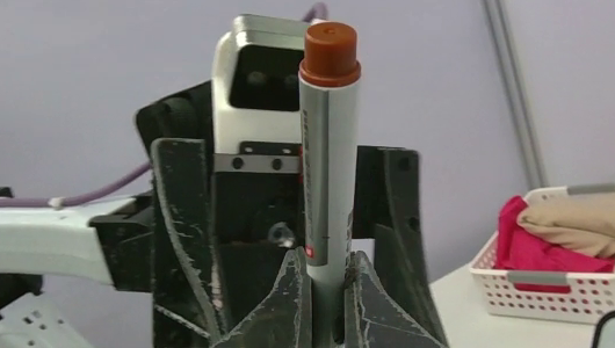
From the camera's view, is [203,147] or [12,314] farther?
[12,314]

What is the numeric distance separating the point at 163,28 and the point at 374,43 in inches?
13.34

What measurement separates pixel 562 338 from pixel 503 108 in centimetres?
48.0

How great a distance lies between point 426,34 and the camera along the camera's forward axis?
88.7 cm

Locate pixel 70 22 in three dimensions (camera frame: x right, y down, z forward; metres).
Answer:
(-0.322, -0.205, 0.714)

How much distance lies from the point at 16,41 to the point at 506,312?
2.526ft

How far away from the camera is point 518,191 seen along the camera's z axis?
98.3 cm

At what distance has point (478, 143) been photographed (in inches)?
37.13

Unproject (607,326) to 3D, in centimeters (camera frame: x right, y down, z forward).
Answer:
(22.3, 11.3, 35.1)

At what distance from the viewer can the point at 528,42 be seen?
883 mm

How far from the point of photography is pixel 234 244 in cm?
25.2

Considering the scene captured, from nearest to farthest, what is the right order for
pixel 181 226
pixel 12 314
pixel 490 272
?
pixel 181 226, pixel 12 314, pixel 490 272

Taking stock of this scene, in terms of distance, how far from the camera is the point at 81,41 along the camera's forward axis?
0.72 metres

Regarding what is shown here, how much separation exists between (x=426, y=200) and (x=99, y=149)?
21.90 inches

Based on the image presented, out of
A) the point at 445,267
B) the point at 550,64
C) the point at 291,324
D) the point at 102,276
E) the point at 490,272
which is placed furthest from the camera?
the point at 445,267

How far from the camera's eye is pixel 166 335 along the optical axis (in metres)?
0.23

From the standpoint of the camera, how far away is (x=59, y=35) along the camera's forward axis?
71.1cm

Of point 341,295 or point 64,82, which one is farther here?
point 64,82

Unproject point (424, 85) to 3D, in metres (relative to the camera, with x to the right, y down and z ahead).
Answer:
(0.209, -0.158, 0.895)

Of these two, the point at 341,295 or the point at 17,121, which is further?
the point at 17,121

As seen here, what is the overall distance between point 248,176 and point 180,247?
59 millimetres

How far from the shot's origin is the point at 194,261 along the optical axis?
20.9 cm

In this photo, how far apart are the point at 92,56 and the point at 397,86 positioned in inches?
18.97
